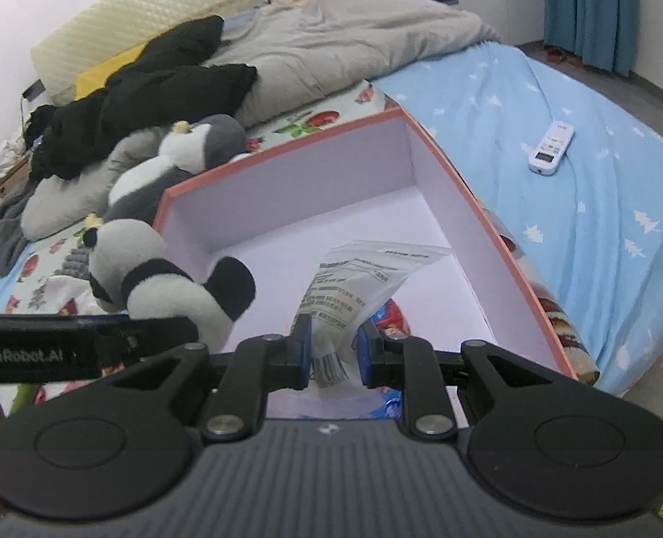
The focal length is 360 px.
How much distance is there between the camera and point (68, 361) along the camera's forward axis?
9.8 cm

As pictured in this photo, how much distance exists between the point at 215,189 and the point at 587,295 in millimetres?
436

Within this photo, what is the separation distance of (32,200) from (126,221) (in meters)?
0.914

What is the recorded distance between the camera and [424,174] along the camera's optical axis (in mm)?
385

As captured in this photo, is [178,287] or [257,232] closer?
[178,287]

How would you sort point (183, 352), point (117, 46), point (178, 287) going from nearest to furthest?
1. point (183, 352)
2. point (178, 287)
3. point (117, 46)

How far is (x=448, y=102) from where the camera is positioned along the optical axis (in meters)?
0.571

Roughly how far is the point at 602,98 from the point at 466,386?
2.442ft

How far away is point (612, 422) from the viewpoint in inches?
1.88

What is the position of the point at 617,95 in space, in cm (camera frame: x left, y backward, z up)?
(-157.2, -129.9, 89.5)

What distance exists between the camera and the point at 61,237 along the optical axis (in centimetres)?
66.1

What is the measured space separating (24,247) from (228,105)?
27.65 inches

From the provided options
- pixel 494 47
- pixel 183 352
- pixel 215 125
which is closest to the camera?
pixel 183 352

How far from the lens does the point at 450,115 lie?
0.541m

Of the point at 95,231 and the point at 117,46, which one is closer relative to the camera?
the point at 95,231

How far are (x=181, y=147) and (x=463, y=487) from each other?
58.8 cm

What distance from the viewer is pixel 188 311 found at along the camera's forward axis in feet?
0.565

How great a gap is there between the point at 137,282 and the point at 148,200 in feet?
1.167

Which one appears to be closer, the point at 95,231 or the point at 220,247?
the point at 95,231

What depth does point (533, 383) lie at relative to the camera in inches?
2.79

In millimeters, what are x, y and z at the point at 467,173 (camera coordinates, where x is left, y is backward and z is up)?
(-186, -449, 127)

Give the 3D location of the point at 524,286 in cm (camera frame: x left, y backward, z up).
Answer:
(-12.3, -20.5, -1.3)

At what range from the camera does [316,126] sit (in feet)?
2.069
